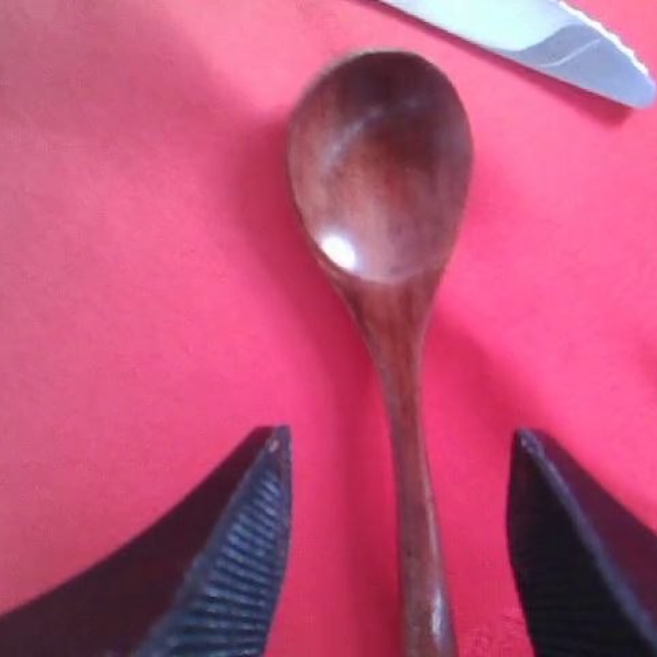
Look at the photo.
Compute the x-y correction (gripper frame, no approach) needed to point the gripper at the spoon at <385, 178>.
It's 0.5 centimeters to the left and 4.4 centimeters up in the gripper's frame.
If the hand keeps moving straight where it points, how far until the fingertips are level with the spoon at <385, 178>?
Looks like 4.8 centimeters.
